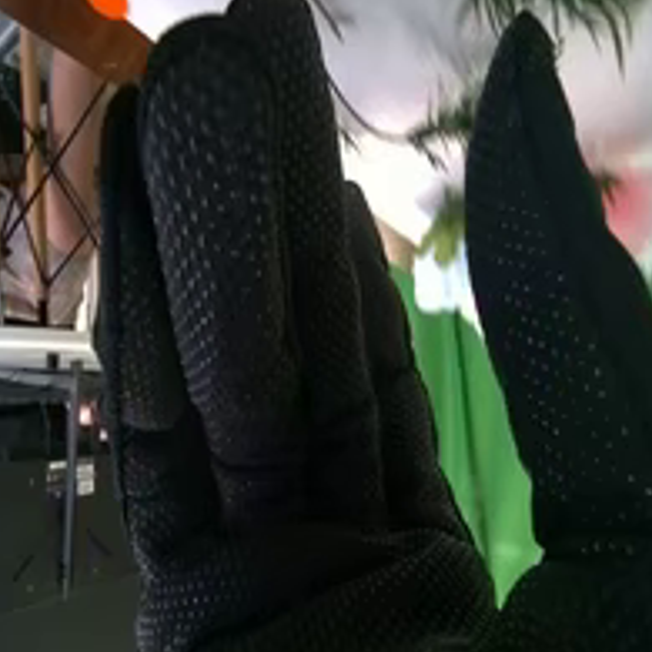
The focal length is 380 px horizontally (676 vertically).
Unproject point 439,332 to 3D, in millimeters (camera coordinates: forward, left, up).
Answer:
(1419, -420, -14)

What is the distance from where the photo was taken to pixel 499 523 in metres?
1.254

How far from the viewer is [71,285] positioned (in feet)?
3.002

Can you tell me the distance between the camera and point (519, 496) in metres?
1.229

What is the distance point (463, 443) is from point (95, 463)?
3.709 ft

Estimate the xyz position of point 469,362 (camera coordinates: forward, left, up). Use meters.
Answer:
(1.352, -0.506, -0.074)

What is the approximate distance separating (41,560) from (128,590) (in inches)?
6.08

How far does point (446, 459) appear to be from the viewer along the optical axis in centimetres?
137.3

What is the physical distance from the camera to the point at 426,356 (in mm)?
1438

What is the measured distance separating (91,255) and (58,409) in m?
0.336

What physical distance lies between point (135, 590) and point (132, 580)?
1.4cm

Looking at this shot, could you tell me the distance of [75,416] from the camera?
2.075 feet

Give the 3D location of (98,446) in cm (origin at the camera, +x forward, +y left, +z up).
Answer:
(70.2, 43.7, -13.0)

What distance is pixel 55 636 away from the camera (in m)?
0.612

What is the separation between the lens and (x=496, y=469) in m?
1.274

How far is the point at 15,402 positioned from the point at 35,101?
571mm

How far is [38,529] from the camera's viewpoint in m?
0.614

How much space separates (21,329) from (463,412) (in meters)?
1.253
